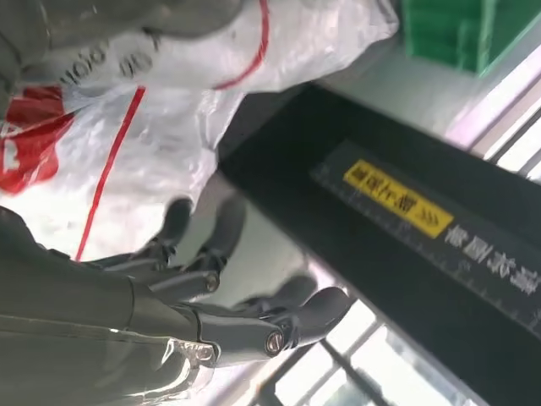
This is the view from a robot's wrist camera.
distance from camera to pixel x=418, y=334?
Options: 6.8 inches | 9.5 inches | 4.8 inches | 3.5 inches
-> 9.5 inches
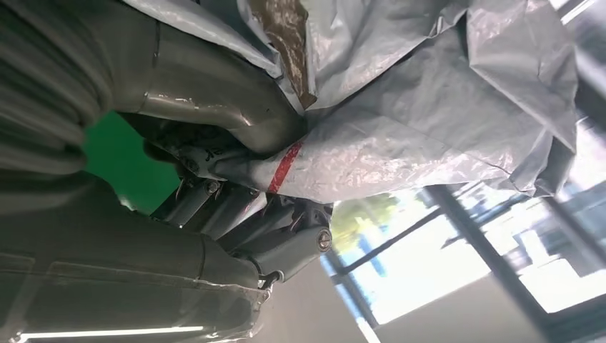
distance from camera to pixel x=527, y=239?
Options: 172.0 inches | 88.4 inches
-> 88.4 inches
